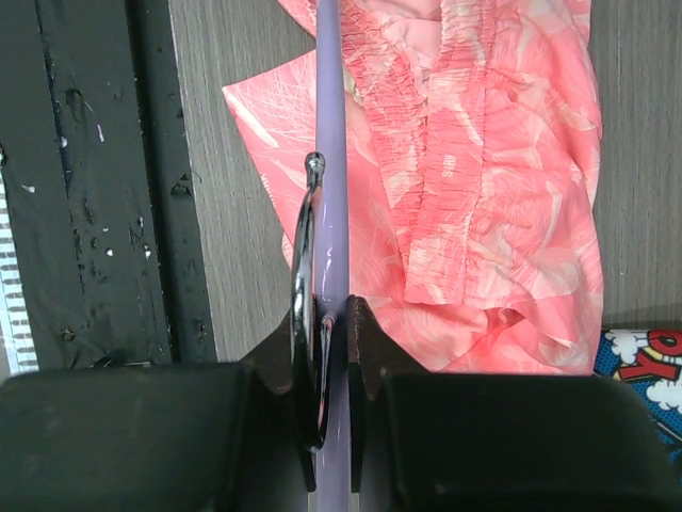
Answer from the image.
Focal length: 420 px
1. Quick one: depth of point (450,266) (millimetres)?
279
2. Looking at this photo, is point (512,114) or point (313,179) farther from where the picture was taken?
point (512,114)
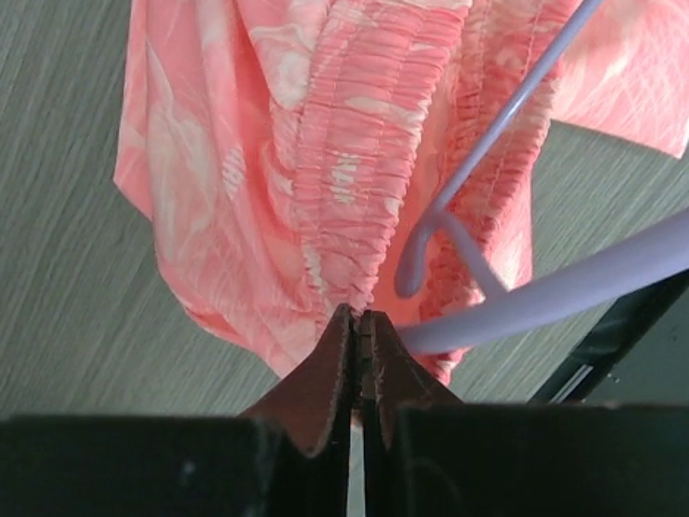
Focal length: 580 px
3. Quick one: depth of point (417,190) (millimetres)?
214
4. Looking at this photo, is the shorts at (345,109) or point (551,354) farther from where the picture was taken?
point (551,354)
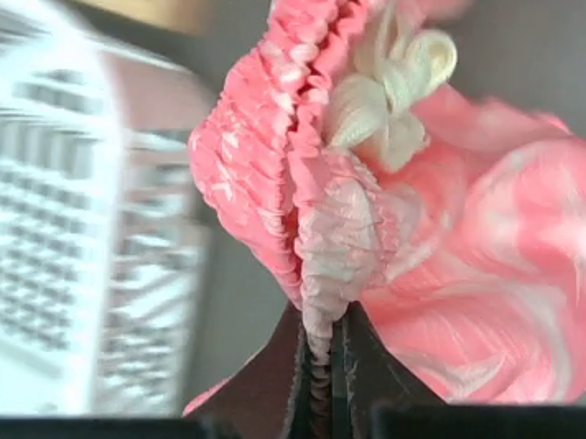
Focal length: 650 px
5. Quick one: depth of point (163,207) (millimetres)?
429
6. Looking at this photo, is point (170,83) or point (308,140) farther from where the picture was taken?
point (170,83)
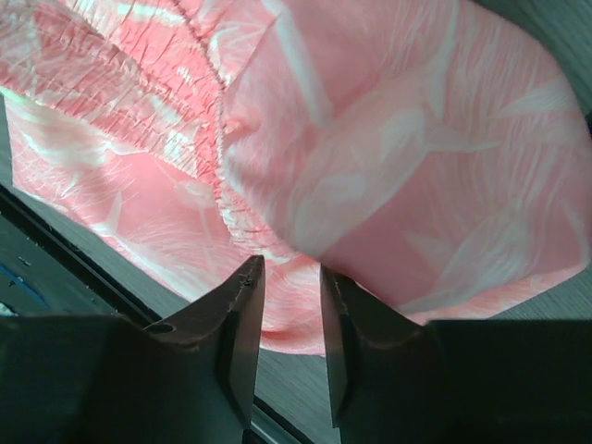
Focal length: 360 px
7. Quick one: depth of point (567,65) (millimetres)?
155
